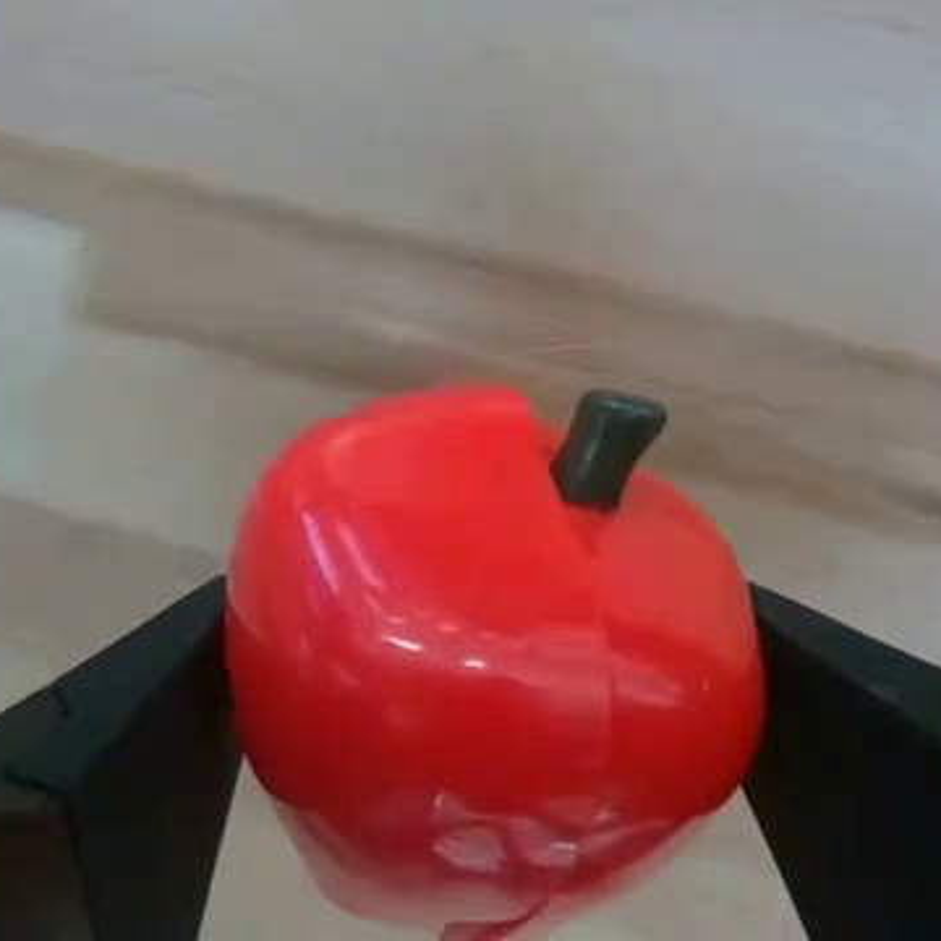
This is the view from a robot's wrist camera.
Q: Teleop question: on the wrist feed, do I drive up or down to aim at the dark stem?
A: up
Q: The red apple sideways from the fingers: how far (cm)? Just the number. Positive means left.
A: 0.4
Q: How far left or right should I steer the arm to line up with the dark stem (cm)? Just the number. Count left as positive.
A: -0.7
